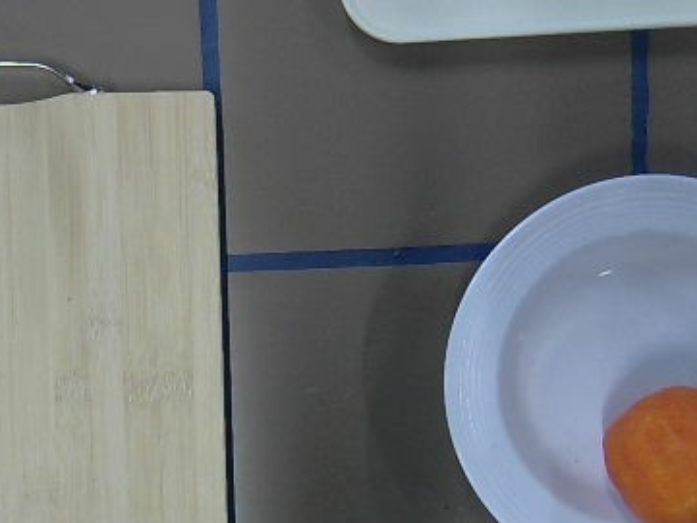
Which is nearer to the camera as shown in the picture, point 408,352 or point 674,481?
point 674,481

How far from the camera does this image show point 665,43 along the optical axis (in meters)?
0.530

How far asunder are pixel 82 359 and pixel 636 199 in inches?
12.26

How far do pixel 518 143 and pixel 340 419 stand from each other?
18.5 centimetres

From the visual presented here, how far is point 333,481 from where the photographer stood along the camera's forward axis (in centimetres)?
50.9

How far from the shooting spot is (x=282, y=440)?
1.659 feet

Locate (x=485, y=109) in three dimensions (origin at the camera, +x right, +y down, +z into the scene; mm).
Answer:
(76, -85, 519)

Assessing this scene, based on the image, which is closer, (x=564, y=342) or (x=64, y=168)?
(x=64, y=168)

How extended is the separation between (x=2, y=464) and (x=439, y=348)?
0.832 ft

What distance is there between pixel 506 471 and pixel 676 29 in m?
0.265

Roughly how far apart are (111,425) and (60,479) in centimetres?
4.1

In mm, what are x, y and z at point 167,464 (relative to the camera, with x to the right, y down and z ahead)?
(-100, 113, 485)

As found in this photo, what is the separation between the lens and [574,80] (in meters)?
0.524

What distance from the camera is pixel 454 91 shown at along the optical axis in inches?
20.33

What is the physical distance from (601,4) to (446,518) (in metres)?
0.302

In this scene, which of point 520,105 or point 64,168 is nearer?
point 64,168

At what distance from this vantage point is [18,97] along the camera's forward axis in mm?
486

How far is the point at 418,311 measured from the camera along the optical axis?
0.515 meters

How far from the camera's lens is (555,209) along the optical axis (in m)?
0.491

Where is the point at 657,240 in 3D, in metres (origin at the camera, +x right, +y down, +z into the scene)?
(0.166, -0.011, 0.505)

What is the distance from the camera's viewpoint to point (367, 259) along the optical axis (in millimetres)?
511
